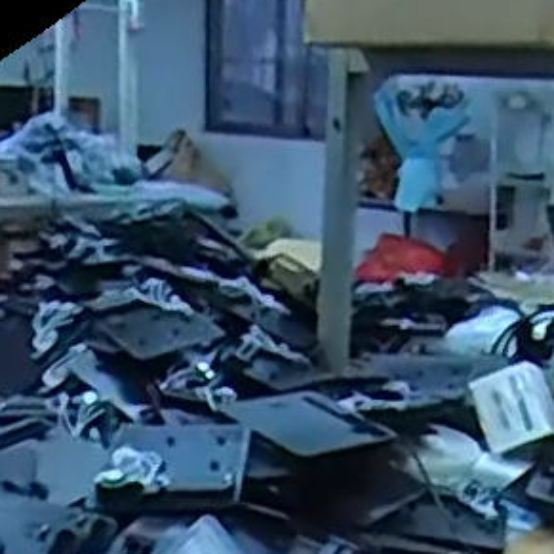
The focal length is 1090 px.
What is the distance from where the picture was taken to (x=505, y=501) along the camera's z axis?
1.058m

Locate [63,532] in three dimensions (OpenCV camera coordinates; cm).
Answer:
(-13.2, 15.9, 68.4)

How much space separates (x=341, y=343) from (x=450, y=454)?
1.010 ft

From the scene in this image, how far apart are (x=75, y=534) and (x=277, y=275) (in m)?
0.995

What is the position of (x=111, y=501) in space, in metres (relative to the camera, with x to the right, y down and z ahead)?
(-0.121, 0.165, 0.807)

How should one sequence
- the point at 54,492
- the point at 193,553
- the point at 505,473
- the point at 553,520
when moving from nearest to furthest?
the point at 193,553
the point at 54,492
the point at 553,520
the point at 505,473

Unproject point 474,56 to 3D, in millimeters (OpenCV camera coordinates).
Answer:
(214, -238, 1186)

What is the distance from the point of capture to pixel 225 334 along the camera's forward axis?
1.299 m

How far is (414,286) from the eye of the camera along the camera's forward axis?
5.980 feet

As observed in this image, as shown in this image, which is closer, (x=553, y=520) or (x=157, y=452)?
(x=157, y=452)

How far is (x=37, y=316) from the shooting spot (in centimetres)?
130.0

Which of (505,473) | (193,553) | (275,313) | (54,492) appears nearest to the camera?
(193,553)

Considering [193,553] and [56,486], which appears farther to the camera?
[56,486]

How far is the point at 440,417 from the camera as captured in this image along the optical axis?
1.133 metres

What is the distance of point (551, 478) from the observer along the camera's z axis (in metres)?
1.033

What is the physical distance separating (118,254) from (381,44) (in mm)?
1084

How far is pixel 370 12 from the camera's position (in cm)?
120.8

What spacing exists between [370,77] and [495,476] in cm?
51.1

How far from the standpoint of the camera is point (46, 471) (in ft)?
2.663

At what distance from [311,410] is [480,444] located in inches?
8.49

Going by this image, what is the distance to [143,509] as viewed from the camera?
804 mm

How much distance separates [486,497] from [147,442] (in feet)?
1.159
